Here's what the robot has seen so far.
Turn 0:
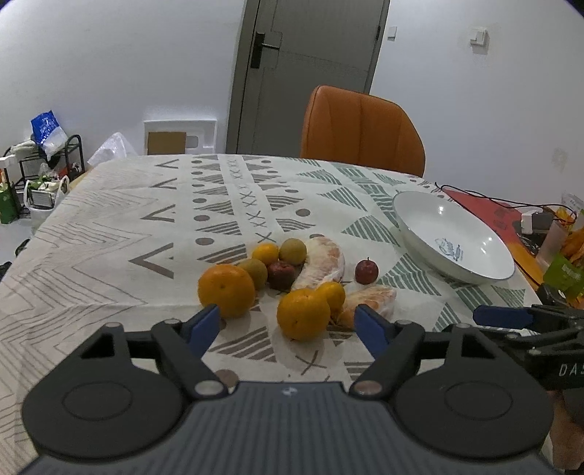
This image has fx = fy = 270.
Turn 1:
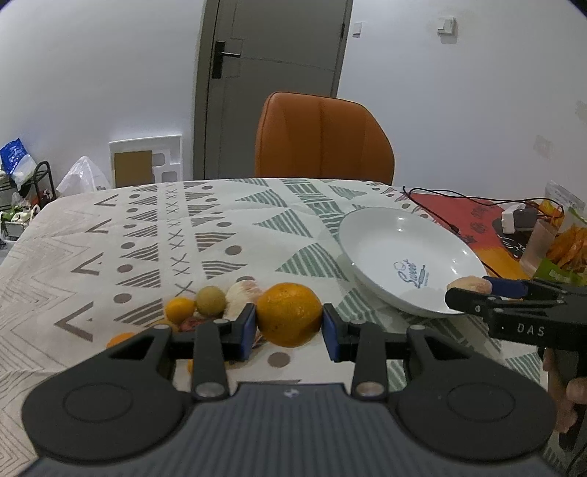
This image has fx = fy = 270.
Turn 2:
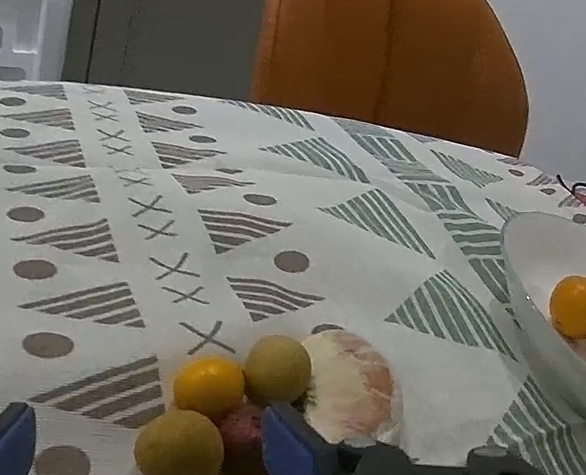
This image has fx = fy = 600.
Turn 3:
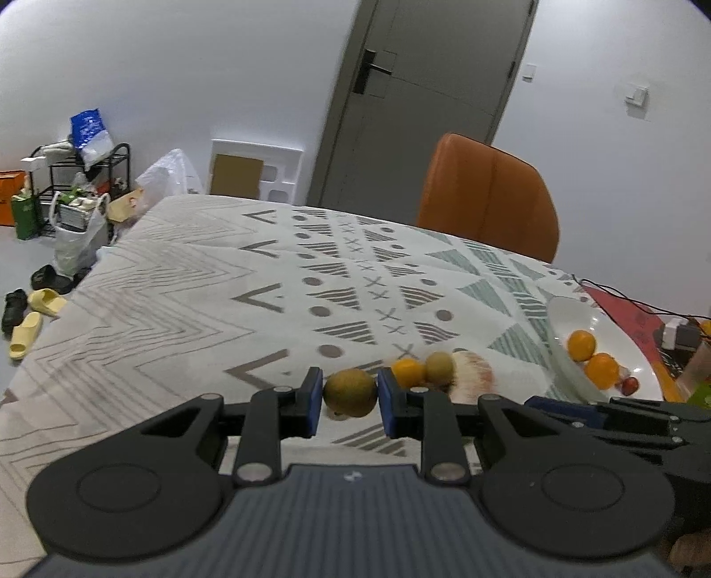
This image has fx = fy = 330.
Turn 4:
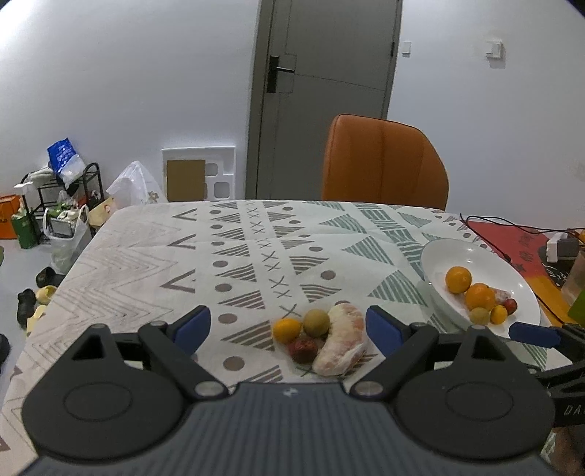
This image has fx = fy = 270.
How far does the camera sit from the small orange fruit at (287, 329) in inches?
9.3 inches
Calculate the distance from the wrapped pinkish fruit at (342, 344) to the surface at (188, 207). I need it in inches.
13.6 inches
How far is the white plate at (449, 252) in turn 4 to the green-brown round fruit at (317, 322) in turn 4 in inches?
10.0 inches
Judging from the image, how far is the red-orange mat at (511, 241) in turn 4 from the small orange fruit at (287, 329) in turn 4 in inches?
24.5 inches
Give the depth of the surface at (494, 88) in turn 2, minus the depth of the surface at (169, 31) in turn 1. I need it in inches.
-7.5 inches
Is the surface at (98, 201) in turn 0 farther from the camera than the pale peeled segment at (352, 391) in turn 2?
Yes
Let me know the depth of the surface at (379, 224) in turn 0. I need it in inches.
13.8 inches
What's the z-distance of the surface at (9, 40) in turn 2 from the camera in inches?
55.5 inches
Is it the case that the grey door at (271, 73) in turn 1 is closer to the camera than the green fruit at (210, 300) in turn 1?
No
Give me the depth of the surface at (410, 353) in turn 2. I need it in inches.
10.9 inches
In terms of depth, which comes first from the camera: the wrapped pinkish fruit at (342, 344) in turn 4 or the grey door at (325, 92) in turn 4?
The wrapped pinkish fruit
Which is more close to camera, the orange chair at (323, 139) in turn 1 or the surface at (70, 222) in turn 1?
The surface at (70, 222) in turn 1
